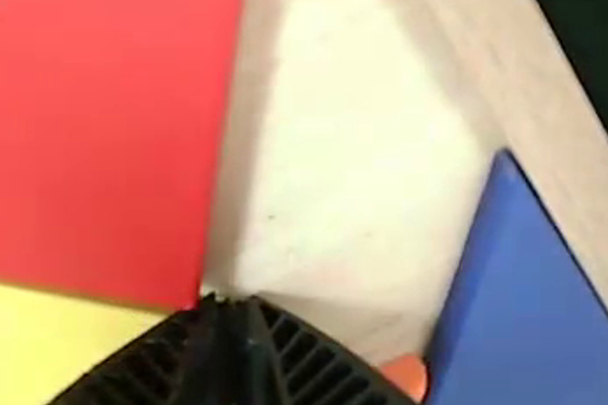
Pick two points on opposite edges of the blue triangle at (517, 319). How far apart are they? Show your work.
True size ~ 3.0 cm
Edges: (429, 374), (586, 277)
Apparent size = sqrt((586 - 429)**2 + (374 - 277)**2) = 185 px
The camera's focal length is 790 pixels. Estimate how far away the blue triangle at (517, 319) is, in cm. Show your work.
Distance = focal length * true size / apparent size = 790 * 3.0 / 185 = 12.8 cm
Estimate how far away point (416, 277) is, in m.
0.128
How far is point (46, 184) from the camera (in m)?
0.120
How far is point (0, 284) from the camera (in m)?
0.130
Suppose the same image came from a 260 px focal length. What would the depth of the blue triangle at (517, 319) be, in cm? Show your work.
Distance = focal length * true size / apparent size = 260 * 3.0 / 185 = 4.2 cm
